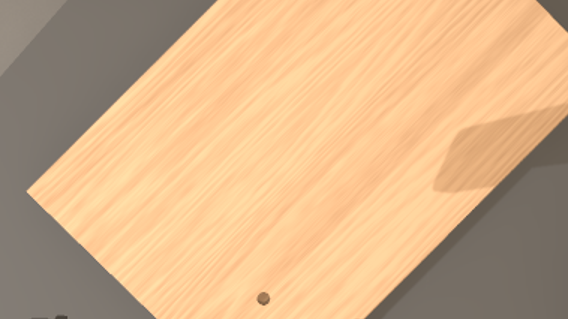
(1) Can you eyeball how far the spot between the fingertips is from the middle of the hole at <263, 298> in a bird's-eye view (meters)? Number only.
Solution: 0.013
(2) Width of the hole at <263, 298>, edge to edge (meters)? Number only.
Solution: 0.004
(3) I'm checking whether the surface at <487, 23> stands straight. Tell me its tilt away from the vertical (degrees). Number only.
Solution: 90
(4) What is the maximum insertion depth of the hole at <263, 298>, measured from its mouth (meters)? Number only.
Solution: 0.005
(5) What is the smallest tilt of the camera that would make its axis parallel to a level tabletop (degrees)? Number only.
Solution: 87
